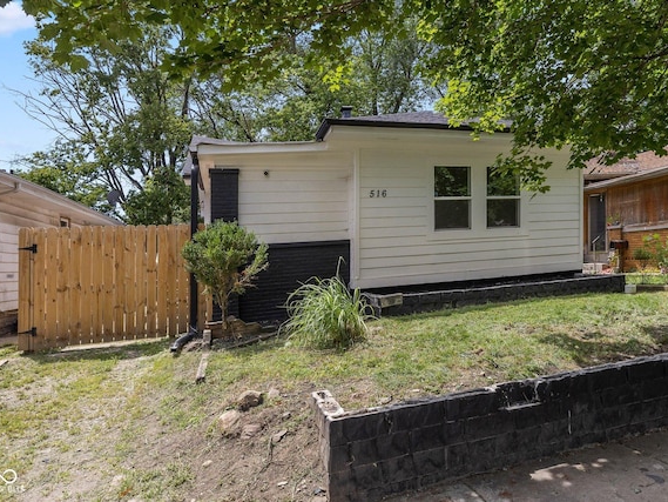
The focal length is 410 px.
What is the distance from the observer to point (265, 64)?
137 inches

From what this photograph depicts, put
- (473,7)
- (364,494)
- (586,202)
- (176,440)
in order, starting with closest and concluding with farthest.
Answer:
(364,494) < (176,440) < (473,7) < (586,202)

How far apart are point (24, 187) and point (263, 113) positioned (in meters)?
14.5

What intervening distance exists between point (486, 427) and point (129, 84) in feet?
76.4

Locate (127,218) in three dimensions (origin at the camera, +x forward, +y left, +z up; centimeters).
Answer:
(2136, 1056, 168)

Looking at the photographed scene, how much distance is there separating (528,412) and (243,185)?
5686mm

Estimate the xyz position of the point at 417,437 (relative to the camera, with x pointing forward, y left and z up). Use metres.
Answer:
(2.48, -0.51, -1.13)

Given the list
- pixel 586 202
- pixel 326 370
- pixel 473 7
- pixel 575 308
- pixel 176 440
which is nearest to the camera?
pixel 176 440

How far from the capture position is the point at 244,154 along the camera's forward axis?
6.98 metres

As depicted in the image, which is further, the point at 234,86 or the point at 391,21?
the point at 391,21

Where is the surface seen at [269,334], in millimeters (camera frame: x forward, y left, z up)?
(6123, 951, -1235)

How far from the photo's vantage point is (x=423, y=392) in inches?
122

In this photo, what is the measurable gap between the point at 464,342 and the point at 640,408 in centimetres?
154

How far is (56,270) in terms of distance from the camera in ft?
21.2

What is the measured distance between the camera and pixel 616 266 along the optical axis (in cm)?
1324

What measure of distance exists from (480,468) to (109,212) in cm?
2469

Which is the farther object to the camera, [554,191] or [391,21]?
[554,191]

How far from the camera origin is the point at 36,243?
21.0 ft

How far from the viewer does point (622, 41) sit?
3884 millimetres

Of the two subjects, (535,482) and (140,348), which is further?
(140,348)

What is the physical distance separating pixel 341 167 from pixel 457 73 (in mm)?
2839

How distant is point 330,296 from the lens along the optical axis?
4.88 meters

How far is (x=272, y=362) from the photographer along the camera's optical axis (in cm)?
433
